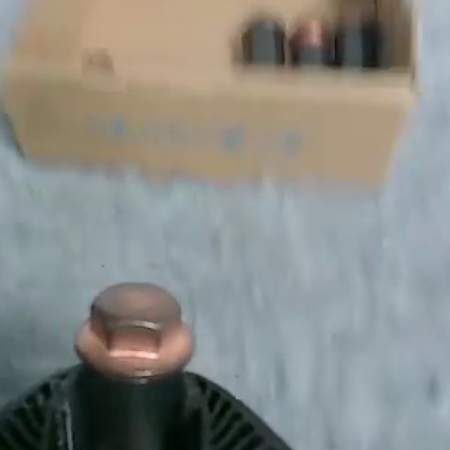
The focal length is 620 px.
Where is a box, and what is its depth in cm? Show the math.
Position in the image: (122, 76)
Opposite edges: (7, 61), (416, 61)
Apparent size = 416 - 7 = 409 px
Actual size ≈ 15.3 cm
Depth = focal length × actual size / apparent size = 620 × 15.3 / 409 = 23.2 cm
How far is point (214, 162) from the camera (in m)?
0.251
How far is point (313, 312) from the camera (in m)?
0.225
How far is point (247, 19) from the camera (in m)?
0.316
